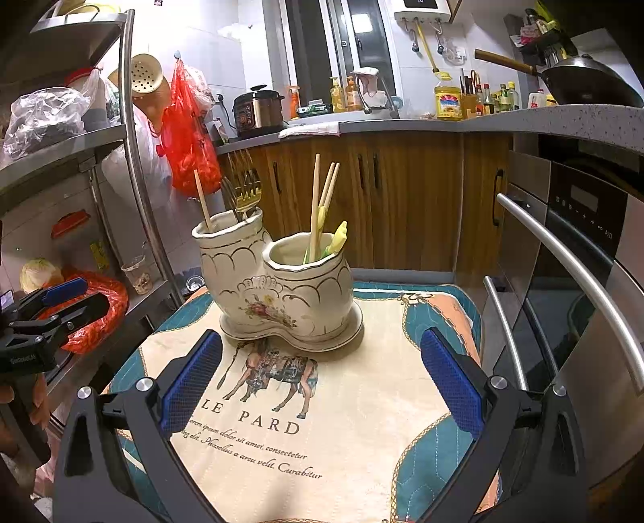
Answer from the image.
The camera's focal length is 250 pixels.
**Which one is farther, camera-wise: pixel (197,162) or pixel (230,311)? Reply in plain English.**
pixel (197,162)

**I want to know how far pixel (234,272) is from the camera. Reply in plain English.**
Depth: 24.0 cm.

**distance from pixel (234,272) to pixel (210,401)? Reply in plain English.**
~14.5 cm

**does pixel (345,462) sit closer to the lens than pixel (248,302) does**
Yes.

